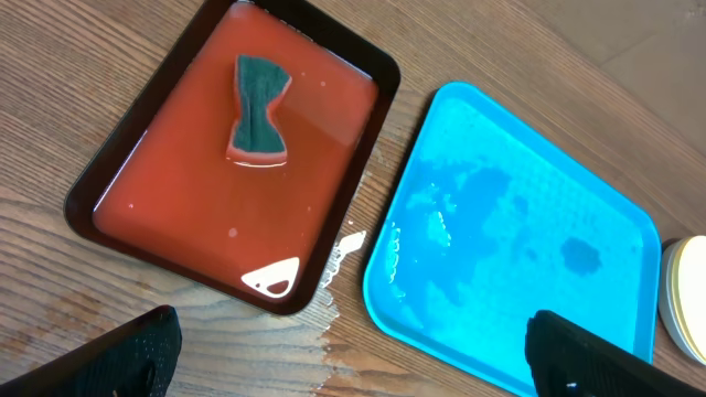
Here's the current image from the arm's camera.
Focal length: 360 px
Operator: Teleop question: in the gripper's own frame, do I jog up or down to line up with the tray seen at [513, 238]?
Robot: down
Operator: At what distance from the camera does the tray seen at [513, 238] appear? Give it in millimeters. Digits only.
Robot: 424
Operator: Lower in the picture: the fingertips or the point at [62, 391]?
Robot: The point at [62, 391]
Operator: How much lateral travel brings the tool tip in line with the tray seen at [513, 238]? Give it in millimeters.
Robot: right 189
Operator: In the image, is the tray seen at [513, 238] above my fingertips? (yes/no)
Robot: Yes
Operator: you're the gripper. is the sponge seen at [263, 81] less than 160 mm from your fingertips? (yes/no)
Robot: No
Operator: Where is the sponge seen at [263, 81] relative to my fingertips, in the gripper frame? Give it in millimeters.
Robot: left 79, then up 28, then forward 255
